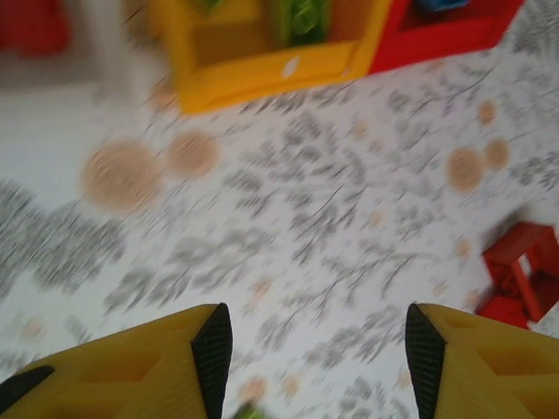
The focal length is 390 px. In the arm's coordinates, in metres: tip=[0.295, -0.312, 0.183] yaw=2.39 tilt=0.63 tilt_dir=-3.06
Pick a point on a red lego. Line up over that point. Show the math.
Red lego: pixel (540, 269)
Where the gripper would land: (202, 235)
Gap right in the image ≈ 0.306 m
Gap up in the image ≈ -0.055 m
Image right, in the arm's axes = (cos(yaw), sin(yaw)) = (cos(2.39), sin(2.39)) = (-0.731, 0.683)
Image up, in the arm's axes = (-sin(yaw), cos(yaw)) = (-0.683, -0.731)
Move = gap right * image right + gap up * image up = 0.306 * (-0.731, 0.683) + (-0.055) * (-0.683, -0.731) = (-0.186, 0.249) m
New position = tip + move = (0.295, -0.312) + (-0.186, 0.249) = (0.109, -0.063) m
Length of the move = sqrt((-0.186)^2 + 0.249^2) = 0.311 m
Already lined up (within 0.02 m)? 0.311 >= 0.02, so no
